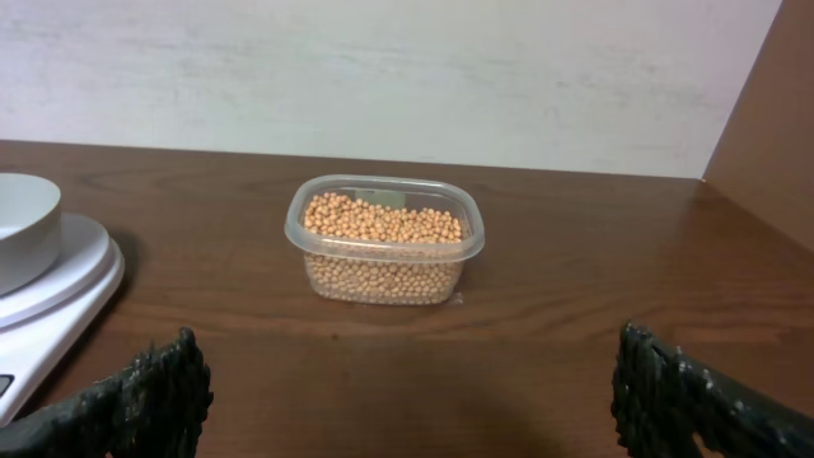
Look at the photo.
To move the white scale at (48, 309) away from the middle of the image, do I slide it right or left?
Left.
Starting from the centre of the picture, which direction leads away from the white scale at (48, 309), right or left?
Right.
